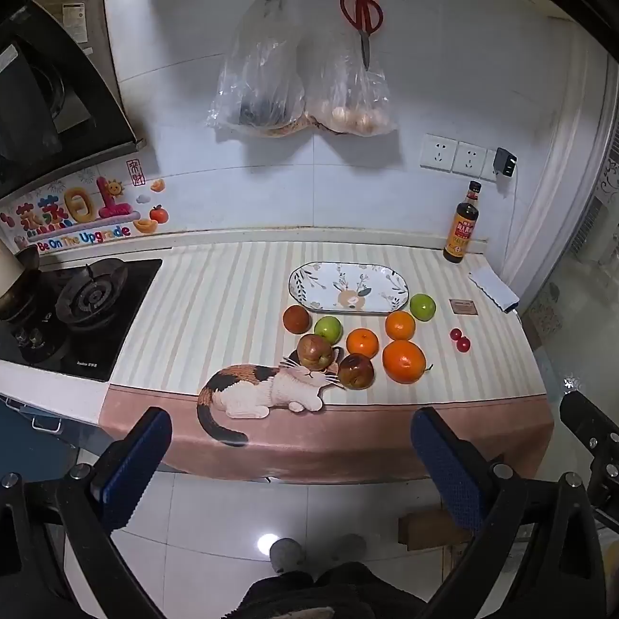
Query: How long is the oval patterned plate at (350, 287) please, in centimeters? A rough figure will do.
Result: 28 centimeters.
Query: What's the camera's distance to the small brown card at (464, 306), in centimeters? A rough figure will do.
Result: 62 centimeters.
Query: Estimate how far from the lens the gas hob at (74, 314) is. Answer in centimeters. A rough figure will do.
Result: 62 centimeters.
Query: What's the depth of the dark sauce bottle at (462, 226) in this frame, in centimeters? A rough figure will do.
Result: 62 centimeters.
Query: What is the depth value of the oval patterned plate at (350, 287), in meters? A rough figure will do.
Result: 0.66 meters.
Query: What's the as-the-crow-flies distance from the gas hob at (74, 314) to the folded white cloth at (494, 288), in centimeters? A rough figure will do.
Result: 112 centimeters.
